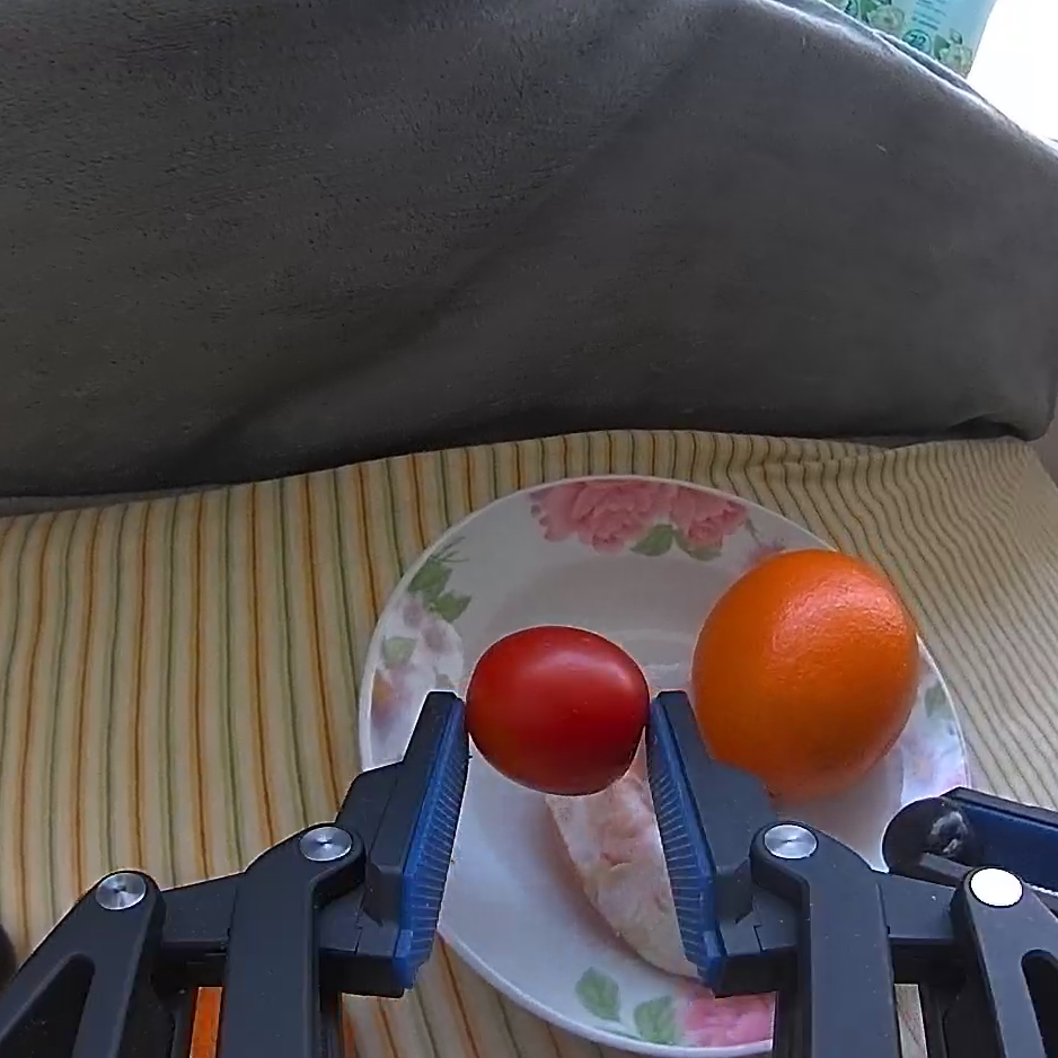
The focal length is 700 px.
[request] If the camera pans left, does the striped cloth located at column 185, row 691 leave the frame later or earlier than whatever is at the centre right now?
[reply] Later
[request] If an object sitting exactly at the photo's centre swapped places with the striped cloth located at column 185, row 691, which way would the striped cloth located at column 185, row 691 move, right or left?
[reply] Right
